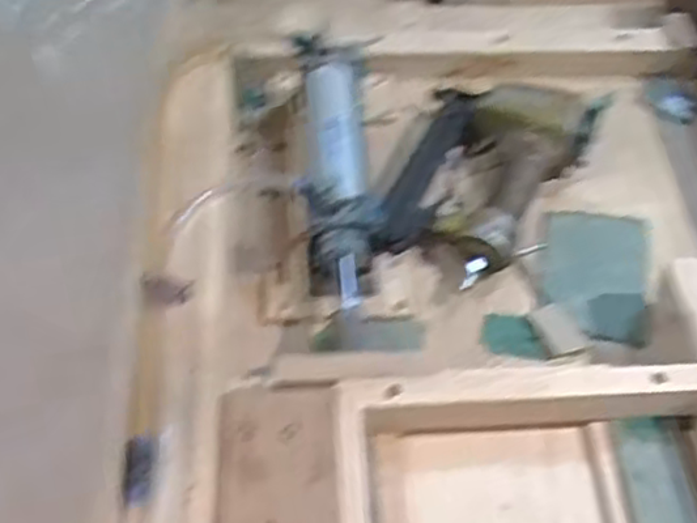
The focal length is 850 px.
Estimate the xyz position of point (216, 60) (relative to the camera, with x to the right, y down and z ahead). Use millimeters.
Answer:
(-119, -181, 772)

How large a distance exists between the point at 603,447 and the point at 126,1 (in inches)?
20.21

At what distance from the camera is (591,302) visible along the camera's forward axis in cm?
72.9

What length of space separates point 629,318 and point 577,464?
0.536 ft

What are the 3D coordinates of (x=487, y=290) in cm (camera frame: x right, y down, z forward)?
(11.9, 2.5, 73.5)

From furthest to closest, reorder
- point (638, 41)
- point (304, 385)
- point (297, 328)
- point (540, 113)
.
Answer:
1. point (638, 41)
2. point (540, 113)
3. point (297, 328)
4. point (304, 385)

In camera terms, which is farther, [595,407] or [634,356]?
[634,356]

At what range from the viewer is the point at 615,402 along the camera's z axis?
610 mm

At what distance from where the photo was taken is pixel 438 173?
0.82 m

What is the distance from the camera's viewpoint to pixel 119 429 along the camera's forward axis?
53.0cm

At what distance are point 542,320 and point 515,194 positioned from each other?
0.383 ft

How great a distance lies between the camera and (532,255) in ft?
2.49

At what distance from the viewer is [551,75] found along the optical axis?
2.834 feet

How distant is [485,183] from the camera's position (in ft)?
2.57

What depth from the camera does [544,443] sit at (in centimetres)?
63.1

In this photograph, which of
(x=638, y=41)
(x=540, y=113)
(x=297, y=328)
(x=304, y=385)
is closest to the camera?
(x=304, y=385)

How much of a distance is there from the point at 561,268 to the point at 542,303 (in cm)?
4.2

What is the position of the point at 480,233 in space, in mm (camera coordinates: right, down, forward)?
(110, -24, 714)

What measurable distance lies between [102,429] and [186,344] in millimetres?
98

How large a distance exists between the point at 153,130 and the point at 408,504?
0.34m

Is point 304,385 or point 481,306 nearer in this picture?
point 304,385

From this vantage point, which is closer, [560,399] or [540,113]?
[560,399]

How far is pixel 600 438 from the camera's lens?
630mm
